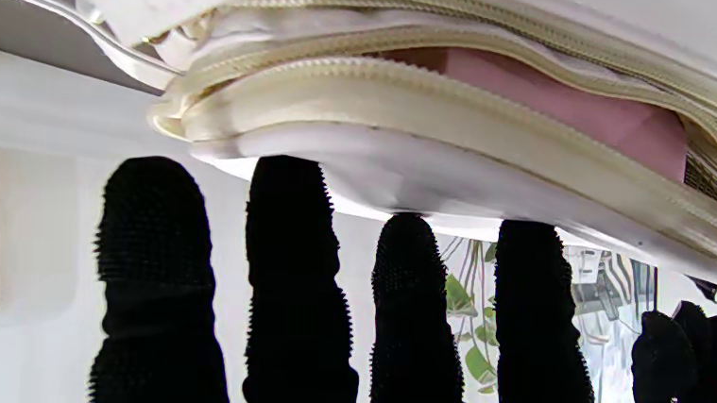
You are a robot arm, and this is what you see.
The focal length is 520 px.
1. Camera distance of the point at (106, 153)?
That's 42.9 centimeters.
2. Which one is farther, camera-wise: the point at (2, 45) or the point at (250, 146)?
That's the point at (2, 45).
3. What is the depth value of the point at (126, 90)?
It's 44.3 centimeters away.
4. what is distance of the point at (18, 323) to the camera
Depth: 37.0 centimeters.
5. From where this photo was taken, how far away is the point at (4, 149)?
37.8 centimeters or so.
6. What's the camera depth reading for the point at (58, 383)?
I'd estimate 38.1 centimeters.
